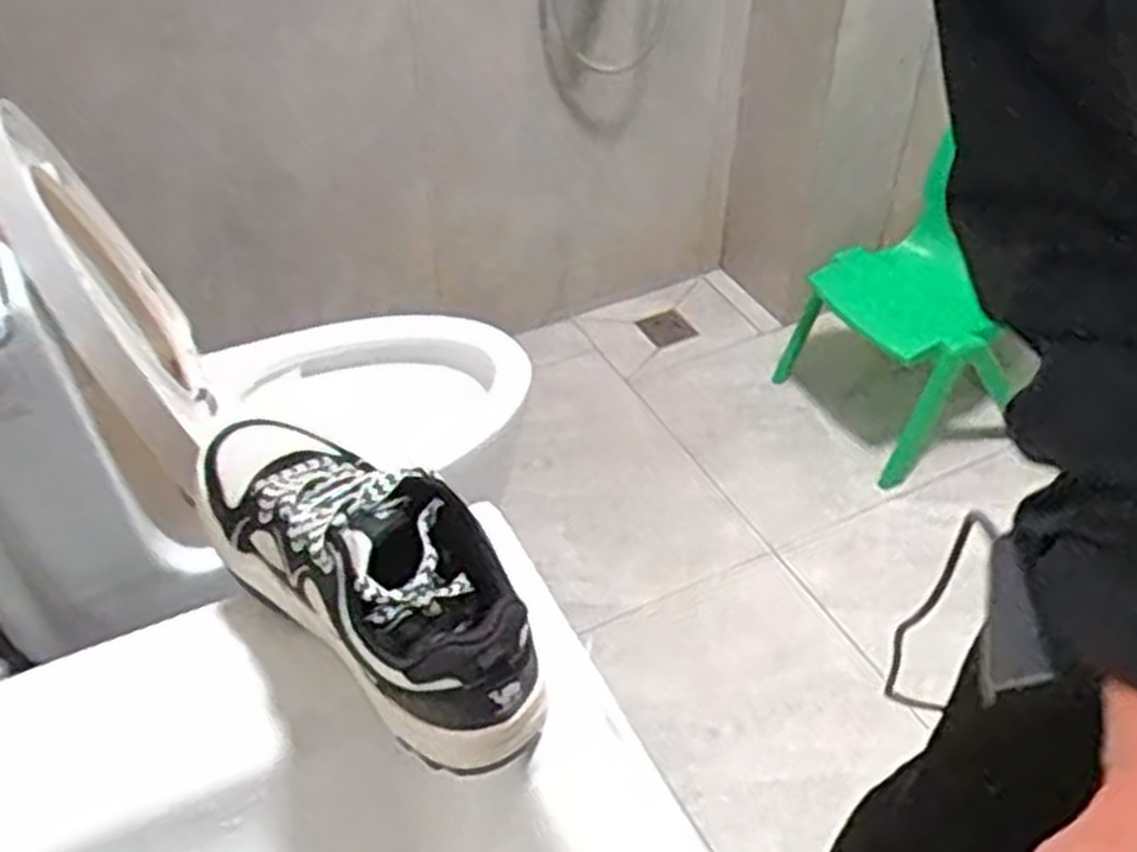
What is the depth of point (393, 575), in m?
0.541
